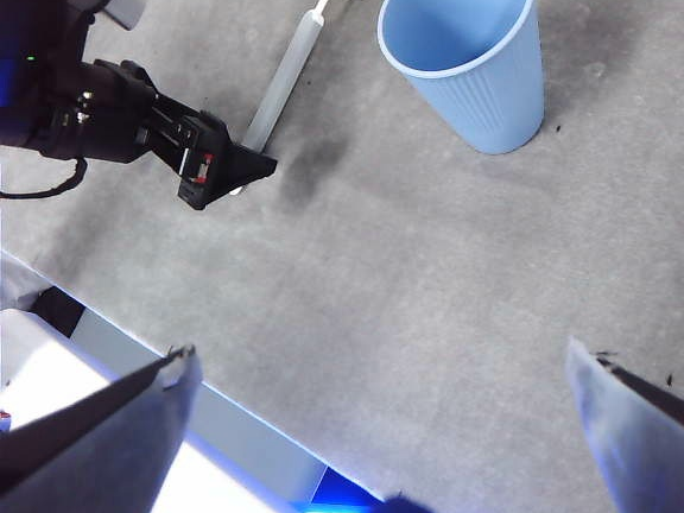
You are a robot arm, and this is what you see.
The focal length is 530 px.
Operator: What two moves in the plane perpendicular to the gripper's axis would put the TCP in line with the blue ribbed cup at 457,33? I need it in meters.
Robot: Right by 0.042 m, up by 0.081 m.
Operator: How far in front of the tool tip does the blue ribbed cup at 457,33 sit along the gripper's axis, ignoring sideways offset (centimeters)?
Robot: About 23.8 cm.
